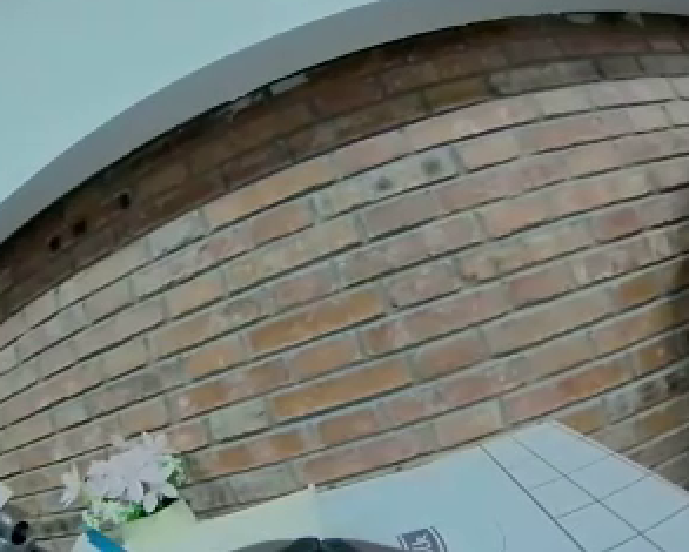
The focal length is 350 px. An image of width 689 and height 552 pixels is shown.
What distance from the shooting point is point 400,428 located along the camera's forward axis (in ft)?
1.741

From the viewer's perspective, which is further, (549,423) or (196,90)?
(196,90)

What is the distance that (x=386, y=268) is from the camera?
0.574 metres

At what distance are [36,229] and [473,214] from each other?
2.908ft

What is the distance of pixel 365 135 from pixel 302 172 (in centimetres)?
12.4

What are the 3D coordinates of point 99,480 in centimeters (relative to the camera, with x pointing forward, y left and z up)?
(37.2, 34.6, -27.0)

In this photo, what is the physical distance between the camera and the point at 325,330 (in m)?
0.565

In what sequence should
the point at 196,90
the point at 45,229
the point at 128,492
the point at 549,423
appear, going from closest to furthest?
the point at 128,492, the point at 549,423, the point at 196,90, the point at 45,229

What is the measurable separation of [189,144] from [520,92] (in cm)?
60.1

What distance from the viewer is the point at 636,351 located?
52.3 centimetres

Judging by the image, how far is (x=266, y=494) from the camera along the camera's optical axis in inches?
20.68

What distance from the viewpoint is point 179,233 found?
61.4cm

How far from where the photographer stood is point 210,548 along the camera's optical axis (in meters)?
0.276

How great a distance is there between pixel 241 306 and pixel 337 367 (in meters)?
0.192

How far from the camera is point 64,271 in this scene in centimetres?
62.7

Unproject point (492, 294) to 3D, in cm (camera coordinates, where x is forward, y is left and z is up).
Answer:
(55.6, -23.6, -2.3)

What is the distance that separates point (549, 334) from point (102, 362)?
812mm

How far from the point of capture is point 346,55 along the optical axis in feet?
2.098

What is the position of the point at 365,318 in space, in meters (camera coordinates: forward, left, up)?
(0.564, -0.034, -0.066)

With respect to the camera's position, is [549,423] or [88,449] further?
[88,449]

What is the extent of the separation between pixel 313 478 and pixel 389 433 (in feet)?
0.495

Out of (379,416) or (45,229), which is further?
(45,229)

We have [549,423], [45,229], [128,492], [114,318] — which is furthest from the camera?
[45,229]
